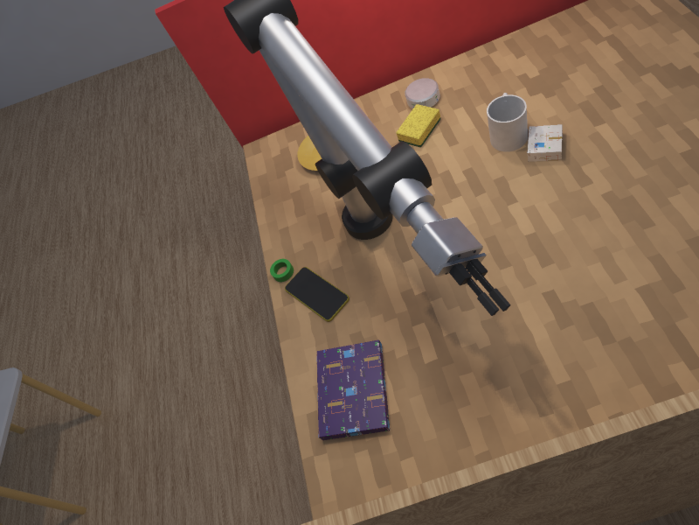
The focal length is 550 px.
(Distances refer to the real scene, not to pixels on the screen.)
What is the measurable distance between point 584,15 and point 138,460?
83.31 inches

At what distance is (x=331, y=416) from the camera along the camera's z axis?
1013 mm

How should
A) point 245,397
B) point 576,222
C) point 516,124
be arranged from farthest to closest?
1. point 245,397
2. point 516,124
3. point 576,222

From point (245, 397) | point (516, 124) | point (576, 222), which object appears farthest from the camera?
point (245, 397)

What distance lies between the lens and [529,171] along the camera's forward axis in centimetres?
119.9

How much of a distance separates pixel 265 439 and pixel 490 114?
140.9cm

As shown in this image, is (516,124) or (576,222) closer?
(576,222)

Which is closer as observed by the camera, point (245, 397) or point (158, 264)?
point (245, 397)

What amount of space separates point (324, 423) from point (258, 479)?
109.5 centimetres

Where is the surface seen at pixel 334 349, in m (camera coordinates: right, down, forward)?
(-0.030, 0.171, 1.084)

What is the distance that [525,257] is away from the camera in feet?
3.58

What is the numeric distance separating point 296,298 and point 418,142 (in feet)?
1.56

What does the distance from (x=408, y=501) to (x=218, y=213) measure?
2.22 meters

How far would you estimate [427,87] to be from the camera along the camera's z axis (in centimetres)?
138.2

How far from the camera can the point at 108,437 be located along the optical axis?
7.328ft

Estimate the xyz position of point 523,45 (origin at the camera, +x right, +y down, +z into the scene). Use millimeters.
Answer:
(445, -553, 1411)

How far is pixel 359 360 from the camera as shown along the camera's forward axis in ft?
3.47

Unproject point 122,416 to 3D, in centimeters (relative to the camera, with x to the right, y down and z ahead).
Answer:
(-93.1, 63.0, 226.7)

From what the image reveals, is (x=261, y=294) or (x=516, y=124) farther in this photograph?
(x=261, y=294)

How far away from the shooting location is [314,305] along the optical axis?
1.17 m

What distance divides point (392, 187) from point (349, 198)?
12.68 inches

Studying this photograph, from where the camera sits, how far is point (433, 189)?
4.106ft

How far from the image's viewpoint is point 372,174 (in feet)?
2.73
